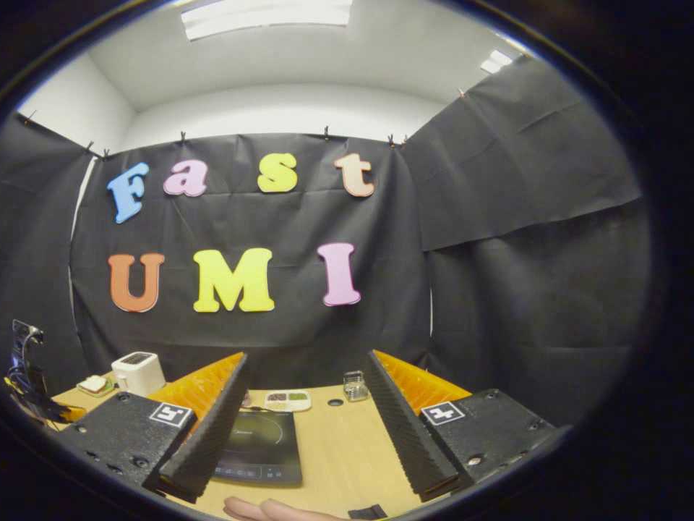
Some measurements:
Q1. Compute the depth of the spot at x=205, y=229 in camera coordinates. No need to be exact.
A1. around 93 centimeters

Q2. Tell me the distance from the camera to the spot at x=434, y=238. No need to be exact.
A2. around 106 centimeters

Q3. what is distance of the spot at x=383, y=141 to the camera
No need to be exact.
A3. around 134 centimeters

